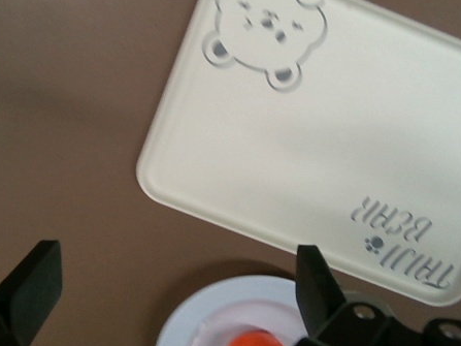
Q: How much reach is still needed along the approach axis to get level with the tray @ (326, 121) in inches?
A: ~9.9 inches.
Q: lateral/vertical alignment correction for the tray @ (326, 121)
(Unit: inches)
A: 5.3 inches right, then 1.3 inches up.
